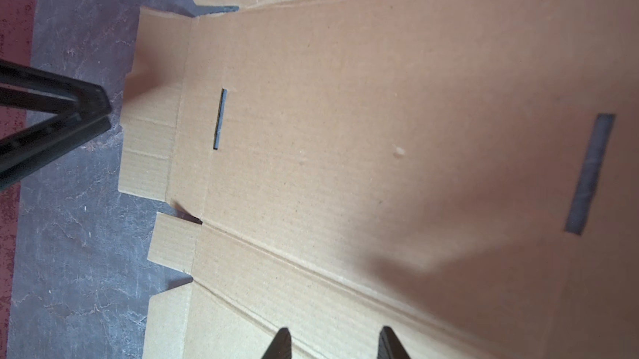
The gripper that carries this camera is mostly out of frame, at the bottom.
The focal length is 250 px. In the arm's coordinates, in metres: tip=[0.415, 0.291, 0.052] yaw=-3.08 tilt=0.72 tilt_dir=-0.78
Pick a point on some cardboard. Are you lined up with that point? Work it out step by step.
Cardboard: pixel (378, 197)
Where the gripper would land, going straight down: (364, 311)
Gap right in the picture ≈ 0.008 m
Gap up in the picture ≈ 0.054 m
Picture right, in the arm's axes = (cos(yaw), sin(yaw)) = (cos(-3.08), sin(-3.08)) = (-0.998, -0.062)
Picture up, in the arm's axes = (-sin(yaw), cos(yaw)) = (0.062, -0.998)
Move = gap right · picture right + gap up · picture up = 0.008 · (-0.998, -0.062) + 0.054 · (0.062, -0.998) = (-0.005, -0.054) m
Goal = tip + move = (0.415, 0.291) + (-0.005, -0.054) = (0.410, 0.237) m
Distance to move = √((-0.005)² + (-0.054)²) = 0.054 m
Lined up (within 0.02 m)? 0.054 ≥ 0.02, so no
